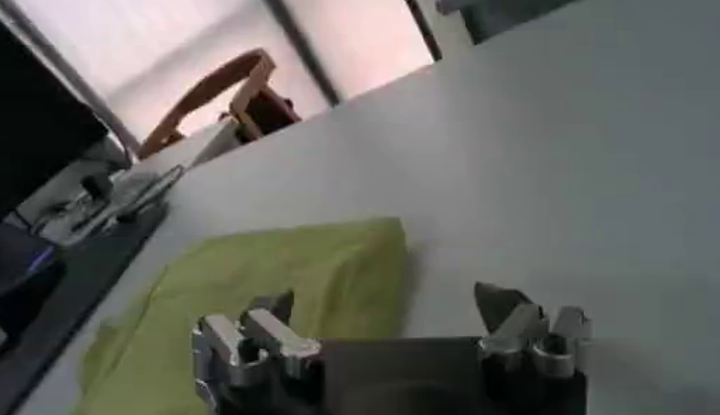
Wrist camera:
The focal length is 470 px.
<question>Compute the depth of pixel x=459, y=173 in camera coordinates. Reply in plain English.</question>
<answer>About 0.35 m from the camera.</answer>
<question>Give the 3D distance separating pixel x=198, y=40 and pixel x=499, y=183. Reply in plain English.</question>
<answer>My estimate is 1.98 m.</answer>
<question>How far away does pixel x=499, y=183 sit from the point where this was shot? Reply in plain English.</question>
<answer>0.32 m.</answer>
<question>Pixel x=515, y=234 to pixel x=335, y=284, how far? Reply in plain English.</question>
<answer>Roughly 0.11 m in a straight line.</answer>
<question>Compute the depth of pixel x=468, y=124 in camera coordinates. Reply in plain English.</question>
<answer>Around 0.40 m.</answer>
<question>Tell me the distance from the camera to pixel x=335, y=284. Reply in plain English.</question>
<answer>That's 0.27 m.</answer>
<question>How far off is pixel x=198, y=40 from whoever took this picture? Reply in plain English.</question>
<answer>The camera is 2.00 m from pixel x=198, y=40.</answer>
